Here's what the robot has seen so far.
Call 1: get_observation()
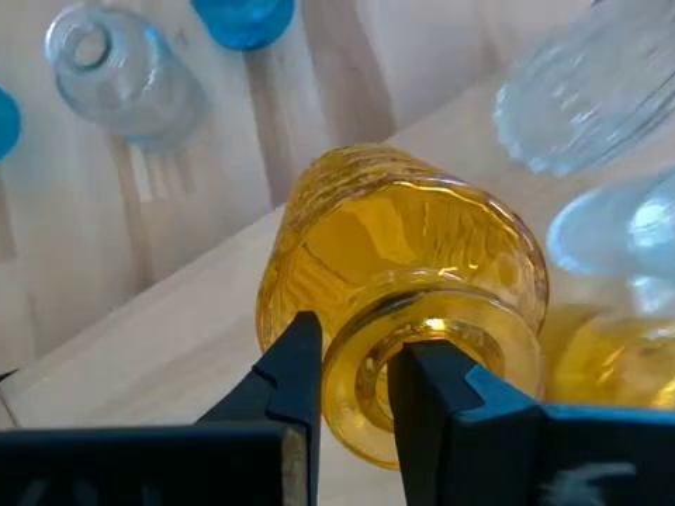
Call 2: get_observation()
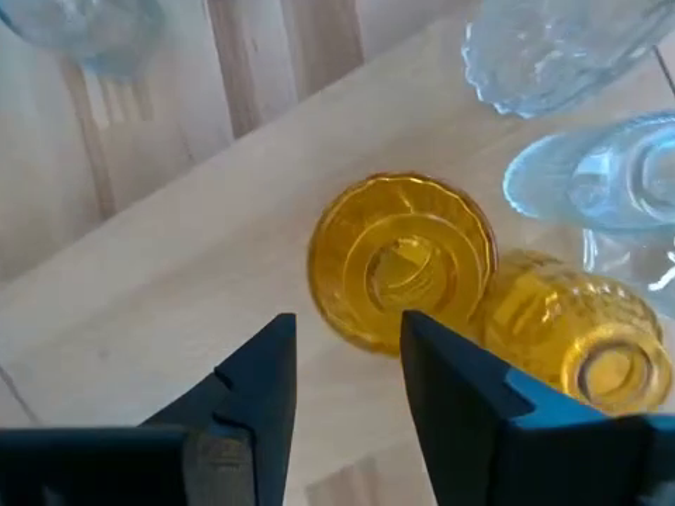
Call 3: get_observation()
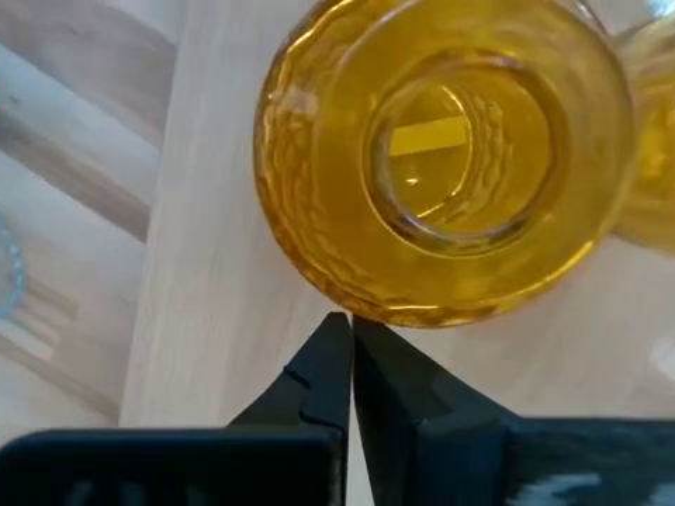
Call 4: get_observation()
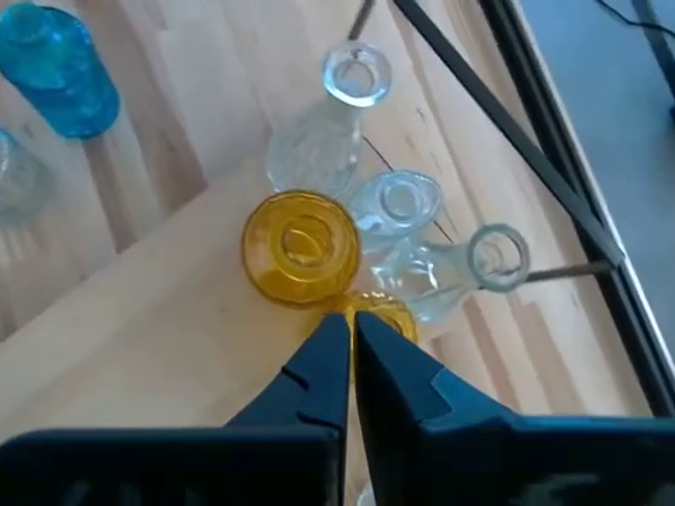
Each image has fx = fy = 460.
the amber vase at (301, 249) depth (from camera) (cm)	25.6
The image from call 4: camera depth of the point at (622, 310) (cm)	45.0
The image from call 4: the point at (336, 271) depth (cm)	25.8
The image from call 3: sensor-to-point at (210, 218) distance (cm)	17.0
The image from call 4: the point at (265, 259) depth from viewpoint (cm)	25.9
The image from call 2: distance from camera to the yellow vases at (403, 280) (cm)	16.0
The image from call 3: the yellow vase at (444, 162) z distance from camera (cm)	9.5
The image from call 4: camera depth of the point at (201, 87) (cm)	39.6
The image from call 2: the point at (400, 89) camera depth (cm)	23.9
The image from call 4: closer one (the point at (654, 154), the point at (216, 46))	point at (216, 46)
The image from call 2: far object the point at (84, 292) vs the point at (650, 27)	point at (84, 292)
